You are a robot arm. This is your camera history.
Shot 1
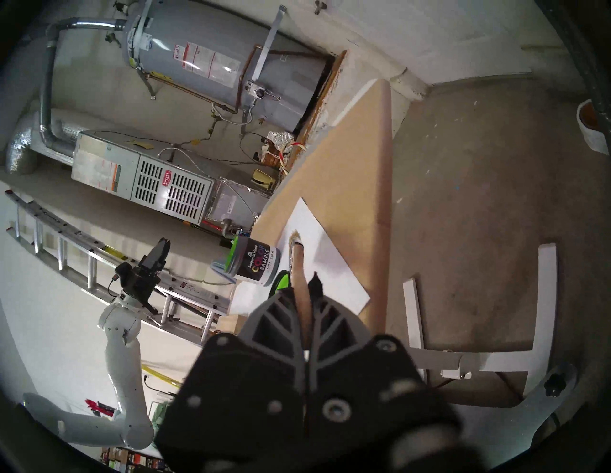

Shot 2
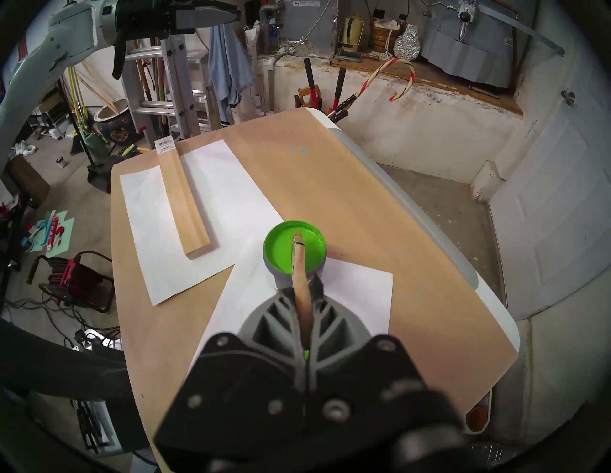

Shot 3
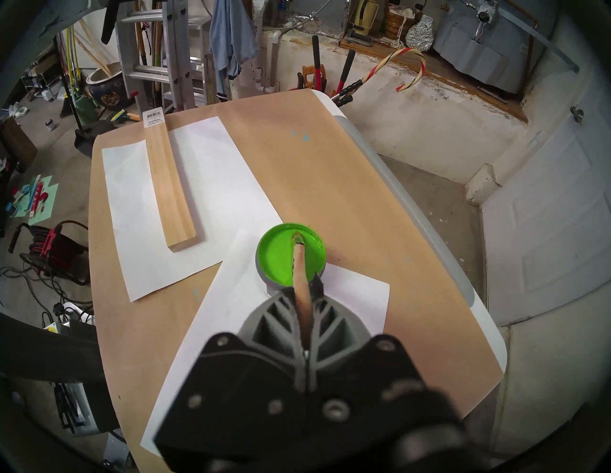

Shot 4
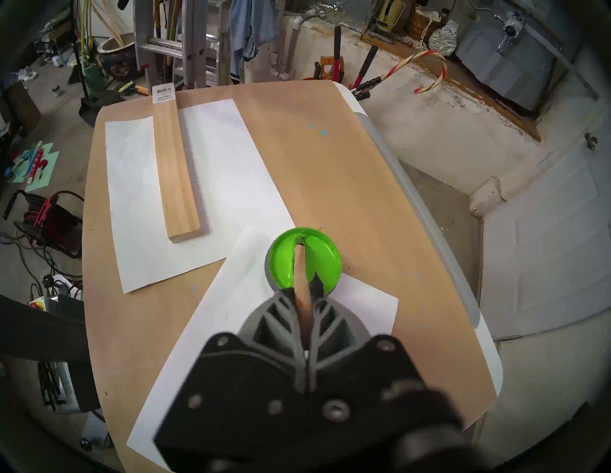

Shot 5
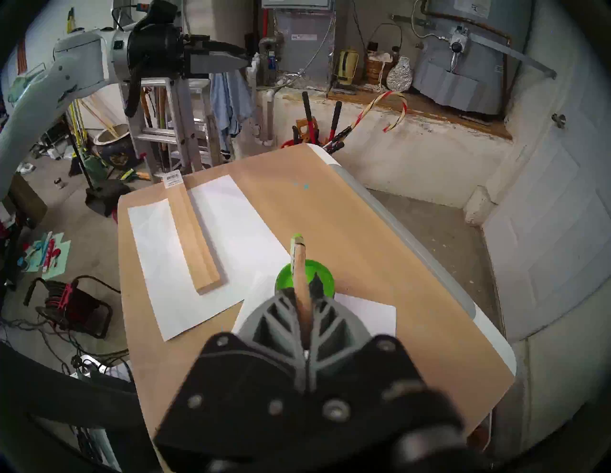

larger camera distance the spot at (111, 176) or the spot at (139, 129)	the spot at (111, 176)
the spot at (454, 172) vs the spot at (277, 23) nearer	the spot at (277, 23)
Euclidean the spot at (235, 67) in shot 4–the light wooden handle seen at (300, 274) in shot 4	4 feet
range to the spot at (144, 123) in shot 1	6 feet
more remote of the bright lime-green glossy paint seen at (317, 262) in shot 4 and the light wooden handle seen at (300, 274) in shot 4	the bright lime-green glossy paint
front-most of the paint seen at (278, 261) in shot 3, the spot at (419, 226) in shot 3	the paint seen at (278, 261) in shot 3
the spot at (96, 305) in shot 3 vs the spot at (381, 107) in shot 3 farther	the spot at (381, 107) in shot 3
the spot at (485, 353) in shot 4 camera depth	1 foot
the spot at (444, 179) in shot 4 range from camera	5 feet
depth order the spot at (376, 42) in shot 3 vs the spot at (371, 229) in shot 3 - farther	the spot at (376, 42) in shot 3
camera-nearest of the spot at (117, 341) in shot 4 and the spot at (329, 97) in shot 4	the spot at (117, 341) in shot 4
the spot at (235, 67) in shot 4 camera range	4 feet
